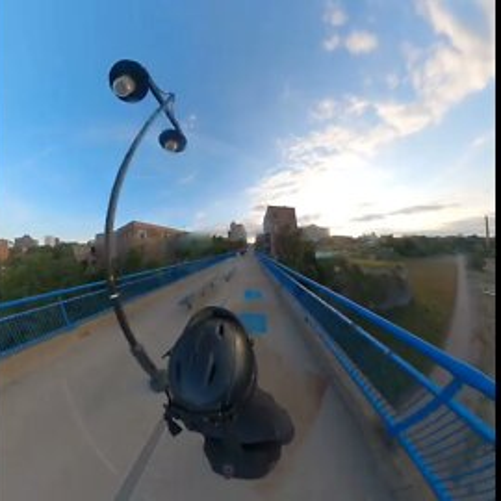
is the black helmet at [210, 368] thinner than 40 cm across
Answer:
Yes.
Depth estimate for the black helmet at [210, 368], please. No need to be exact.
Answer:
92 cm.
